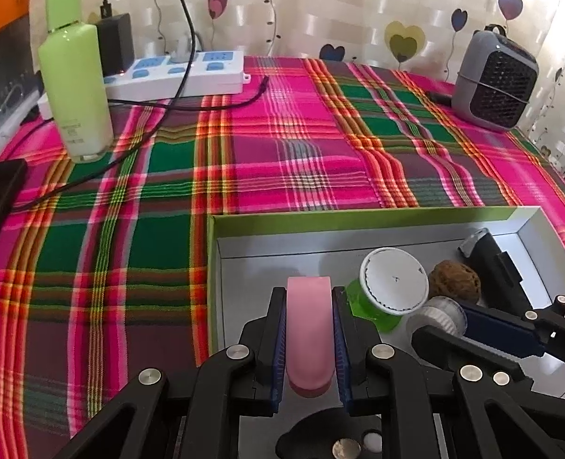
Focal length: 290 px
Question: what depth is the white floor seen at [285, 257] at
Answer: 15.7 cm.

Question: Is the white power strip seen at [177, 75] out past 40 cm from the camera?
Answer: No.

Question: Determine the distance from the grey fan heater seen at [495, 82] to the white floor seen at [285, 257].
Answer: 33.1 cm.

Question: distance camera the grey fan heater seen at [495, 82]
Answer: 24.5 cm.

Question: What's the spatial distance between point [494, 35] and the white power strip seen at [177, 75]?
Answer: 36.2 cm.

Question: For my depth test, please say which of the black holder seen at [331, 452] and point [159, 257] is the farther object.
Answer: Point [159, 257].

